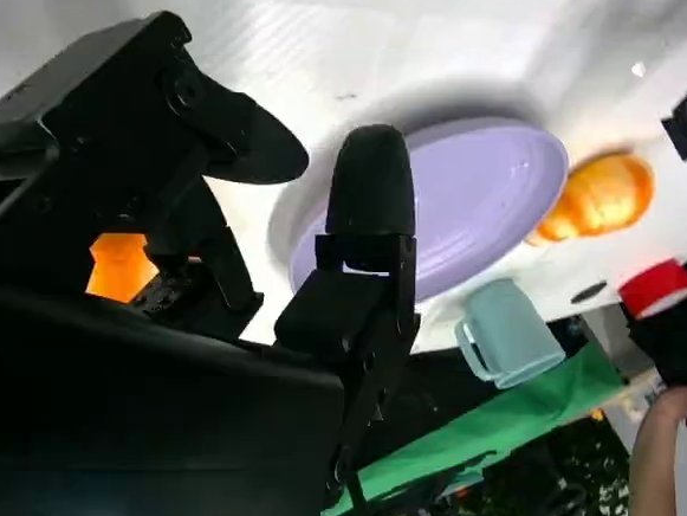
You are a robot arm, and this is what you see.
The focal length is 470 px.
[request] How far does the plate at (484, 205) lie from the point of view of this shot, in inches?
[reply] 13.5
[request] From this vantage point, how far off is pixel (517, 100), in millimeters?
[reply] 261
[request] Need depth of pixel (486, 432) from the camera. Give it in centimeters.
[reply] 94.4
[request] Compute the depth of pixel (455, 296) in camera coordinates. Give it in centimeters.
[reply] 48.5
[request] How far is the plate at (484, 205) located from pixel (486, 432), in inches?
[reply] 29.5
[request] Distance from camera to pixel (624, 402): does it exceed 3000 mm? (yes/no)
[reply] no
